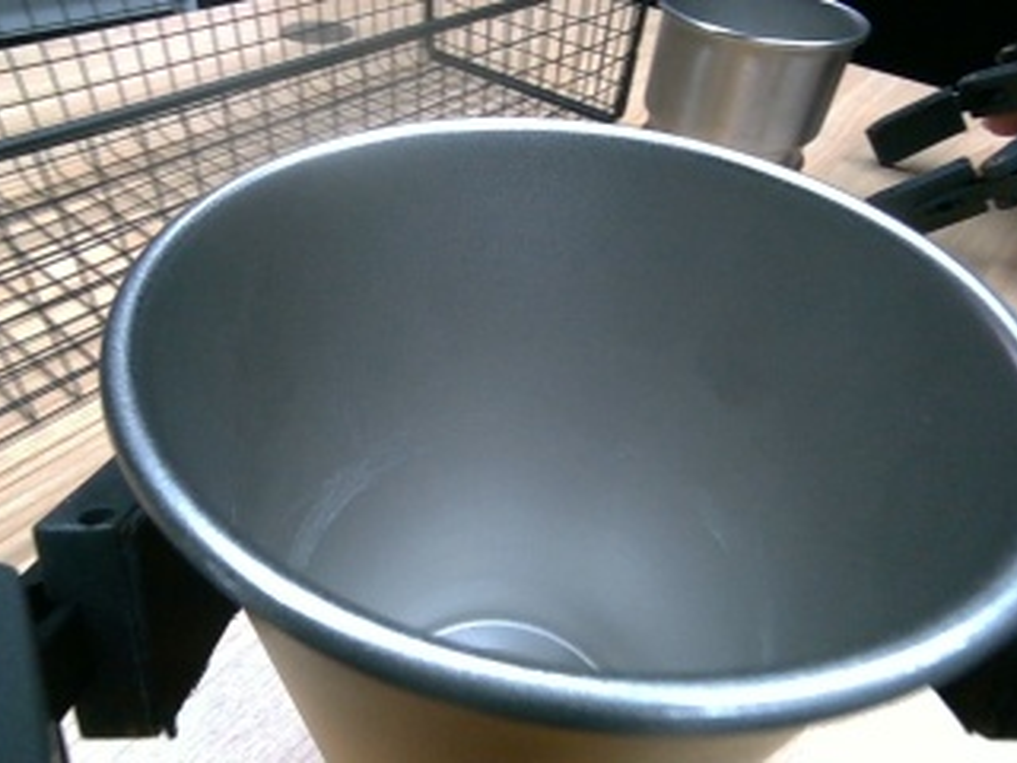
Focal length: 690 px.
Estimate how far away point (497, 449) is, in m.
0.111
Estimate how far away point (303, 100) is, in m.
0.373
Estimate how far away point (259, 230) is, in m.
0.073
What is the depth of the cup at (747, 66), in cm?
25.4
